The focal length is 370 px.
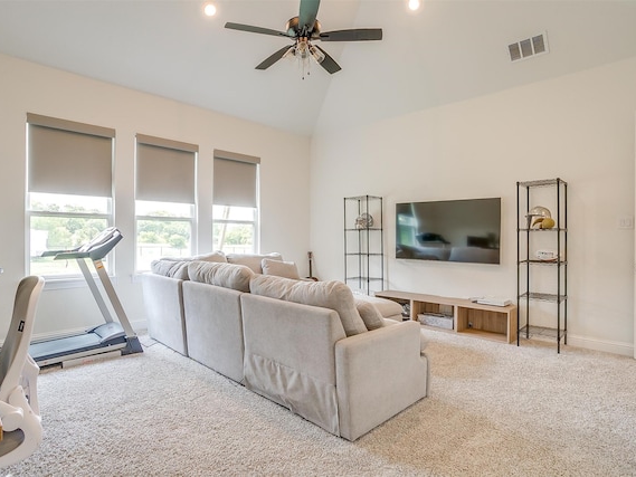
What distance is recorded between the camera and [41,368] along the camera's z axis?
3.12 meters

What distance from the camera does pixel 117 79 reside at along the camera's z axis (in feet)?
13.9

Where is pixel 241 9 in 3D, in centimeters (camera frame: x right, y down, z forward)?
(-85, -254, 404)

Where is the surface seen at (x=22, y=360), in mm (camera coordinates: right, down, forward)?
(-1145, 472, 1386)

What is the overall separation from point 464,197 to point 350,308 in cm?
323

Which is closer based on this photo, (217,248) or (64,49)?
(64,49)

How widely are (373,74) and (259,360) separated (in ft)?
13.5

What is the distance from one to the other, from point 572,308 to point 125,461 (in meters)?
4.36

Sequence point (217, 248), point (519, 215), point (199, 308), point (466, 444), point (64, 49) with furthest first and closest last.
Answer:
point (217, 248)
point (519, 215)
point (64, 49)
point (199, 308)
point (466, 444)

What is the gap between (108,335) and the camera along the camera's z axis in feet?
11.5

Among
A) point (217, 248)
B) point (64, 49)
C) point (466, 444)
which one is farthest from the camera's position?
point (217, 248)

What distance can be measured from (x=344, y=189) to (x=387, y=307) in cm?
272

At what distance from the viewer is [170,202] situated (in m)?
4.83

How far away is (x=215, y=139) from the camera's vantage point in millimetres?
5250

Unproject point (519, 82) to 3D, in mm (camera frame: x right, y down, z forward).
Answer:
(2316, -1806, 4298)

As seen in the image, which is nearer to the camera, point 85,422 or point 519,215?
point 85,422

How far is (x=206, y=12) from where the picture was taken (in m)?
3.70

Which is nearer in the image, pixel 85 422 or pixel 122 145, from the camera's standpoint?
pixel 85 422

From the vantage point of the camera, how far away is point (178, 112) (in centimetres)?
484

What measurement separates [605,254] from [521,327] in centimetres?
116

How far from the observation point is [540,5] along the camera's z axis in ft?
11.7

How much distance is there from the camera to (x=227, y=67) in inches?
183

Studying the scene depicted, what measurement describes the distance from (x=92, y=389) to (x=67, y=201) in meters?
2.30
